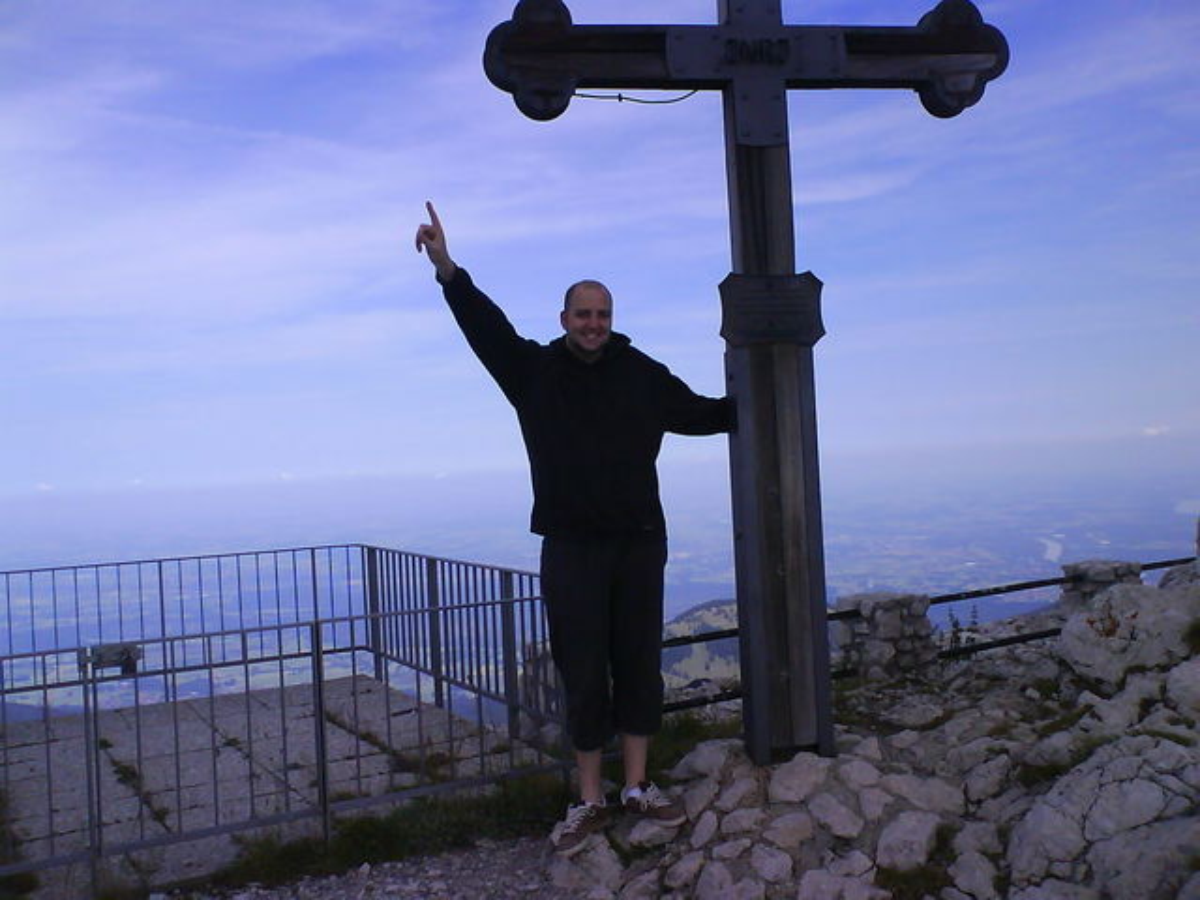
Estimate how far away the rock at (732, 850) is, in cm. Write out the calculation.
Edge pixels: (712, 855), (751, 845)
Real size ≈ 18.7 cm
Apparent size = √((751 − 712)² + (855 − 845)²) = 40 px
Focal length ≈ 1110 px
Depth = focal length × real size ÷ apparent size = 1110 × 18.7 ÷ 40 = 518.9 cm
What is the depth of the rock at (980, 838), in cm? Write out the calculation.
Edge pixels: (953, 840), (1001, 840)
Real size ≈ 21.3 cm
Apparent size = 1001 − 953 = 48 px
Depth = focal length × real size ÷ apparent size = 1110 × 21.3 ÷ 48 = 492.6 cm
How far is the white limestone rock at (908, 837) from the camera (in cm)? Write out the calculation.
Edge pixels: (876, 842), (936, 841)
Real size ≈ 26.5 cm
Apparent size = √((936 − 876)² + (842 − 841)²) = 60 px
Depth = focal length × real size ÷ apparent size = 1110 × 26.5 ÷ 60 = 490.2 cm
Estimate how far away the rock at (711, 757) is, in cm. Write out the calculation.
Edge pixels: (670, 775), (741, 743)
Real size ≈ 40.9 cm
Apparent size = √((741 − 670)² + (775 − 743)²) = 78 px
Depth = focal length × real size ÷ apparent size = 1110 × 40.9 ÷ 78 = 582.0 cm
